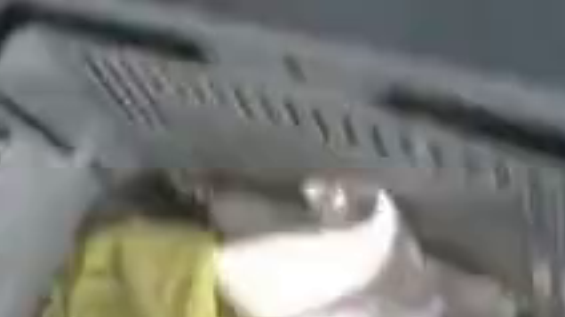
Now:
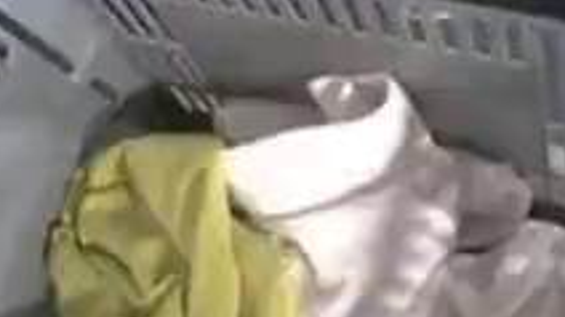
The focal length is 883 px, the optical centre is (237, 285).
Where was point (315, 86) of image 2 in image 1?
[309, 192]
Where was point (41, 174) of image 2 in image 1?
[36, 251]
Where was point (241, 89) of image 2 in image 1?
[236, 182]
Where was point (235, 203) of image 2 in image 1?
[223, 302]
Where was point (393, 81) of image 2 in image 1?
[384, 195]
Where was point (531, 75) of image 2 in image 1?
[517, 202]
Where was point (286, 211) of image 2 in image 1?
out of view
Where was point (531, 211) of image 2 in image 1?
out of view
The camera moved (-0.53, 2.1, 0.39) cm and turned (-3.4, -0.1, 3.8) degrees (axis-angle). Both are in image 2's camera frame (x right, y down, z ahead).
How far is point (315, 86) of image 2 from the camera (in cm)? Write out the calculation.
Match in image 1: (309, 192)
Lens distortion: small
Corrected for the turn = (309, 192) rotated by (3.4, 0.1, -3.8) degrees = (303, 134)
Disparity in y = 134 - 86 = 48 px
Pixels from centre = 134 - 285 = -151 px
Depth = (focal length · move down - pixels from centre · move ahead) / disparity = (883 · 2.1 - (-151) · 0.39) / 48 = (1854.3 - (-58.89)) / 48 = 1913.19 / 48 = 39.9 cm
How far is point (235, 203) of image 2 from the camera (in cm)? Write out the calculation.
Match in image 1: (223, 302)
Lens distortion: small
Corrected for the turn = (223, 302) rotated by (3.4, 0.1, -3.8) degrees = (224, 250)
Disparity in y = 250 - 203 = 47 px
Pixels from centre = 250 - 285 = -35 px
Depth = (focal length · move down - pixels from centre · move ahead) / disparity = (883 · 2.1 - (-35) · 0.39) / 47 = (1854.3 - (-13.65)) / 47 = 1867.95 / 47 = 39.7 cm
